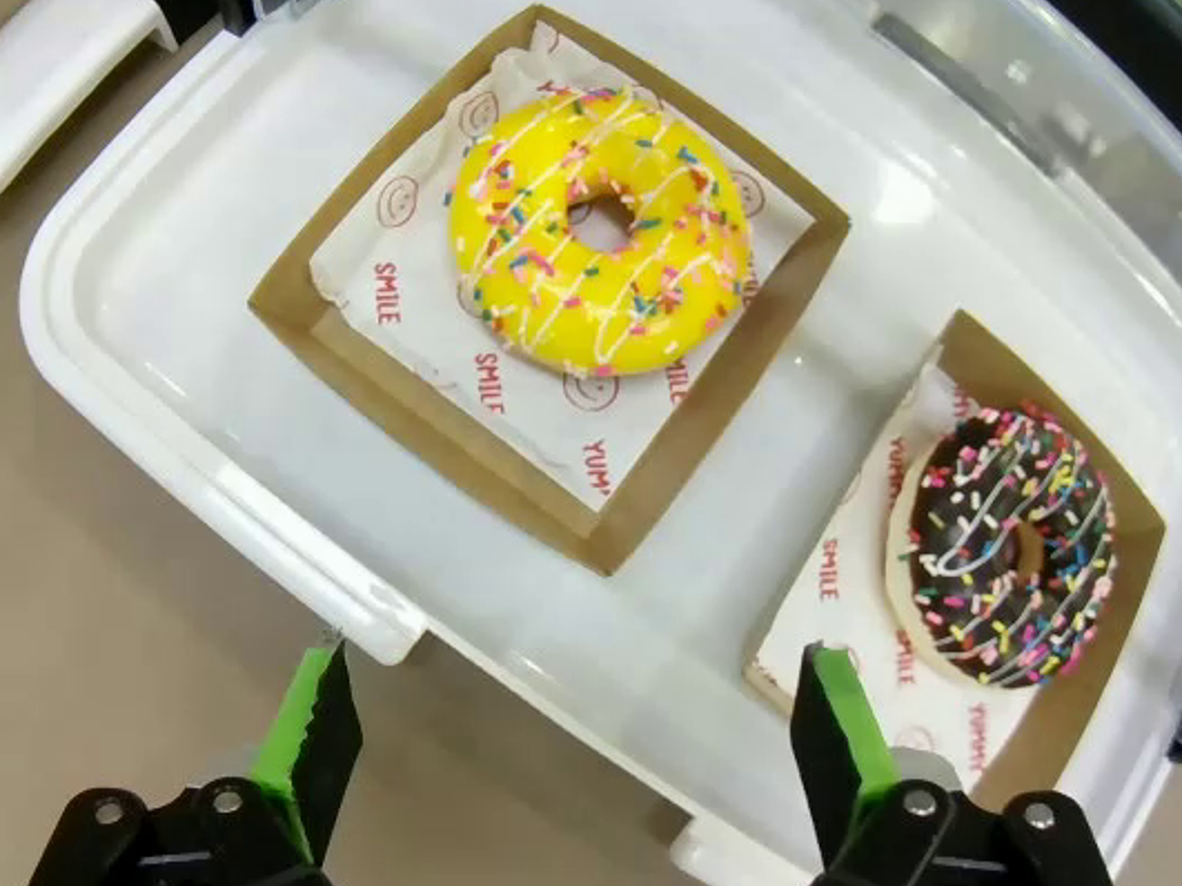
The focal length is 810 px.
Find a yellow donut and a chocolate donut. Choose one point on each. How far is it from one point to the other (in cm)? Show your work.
Yellow donut: pixel (584, 310), depth: about 22.8 cm
Chocolate donut: pixel (1000, 566), depth: about 22.1 cm
Offset across the image: about 15.2 cm
Depth offset = 22.8 - 22.1 = 0.7 cm
Distance = sqrt(offset across the image^2 + depth offset^2) = sqrt(15.2^2 + 0.7^2) = 15.2 cm
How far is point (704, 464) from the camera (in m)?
0.26
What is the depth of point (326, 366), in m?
0.24
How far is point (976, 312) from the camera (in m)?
0.28
